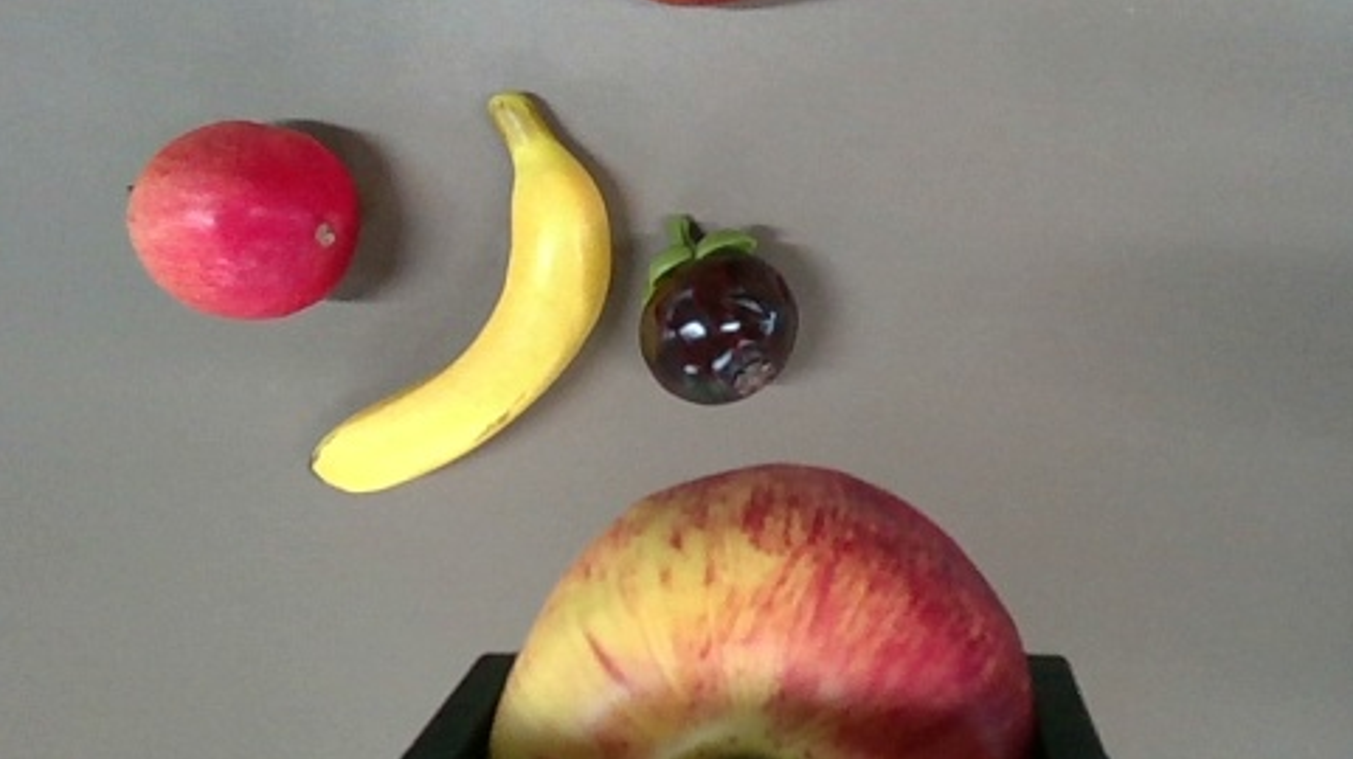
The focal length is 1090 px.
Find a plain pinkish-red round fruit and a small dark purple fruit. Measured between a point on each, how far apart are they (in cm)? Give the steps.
Plain pinkish-red round fruit: at (246, 212), depth ~ 39.4 cm
Small dark purple fruit: at (721, 313), depth ~ 40.0 cm
Difference in the image plane ~ 17.6 cm
Depth difference = 40.0 - 39.4 = 0.6 cm
Straight-line distance = sqrt(difference in the image plane**2 + depth difference**2) = sqrt(17.6**2 + 0.6**2) = 17.6 cm
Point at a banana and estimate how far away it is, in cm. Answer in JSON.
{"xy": [431, 423], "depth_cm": 44.5}
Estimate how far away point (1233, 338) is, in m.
0.429
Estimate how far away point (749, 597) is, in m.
0.122
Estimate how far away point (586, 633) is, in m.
0.125
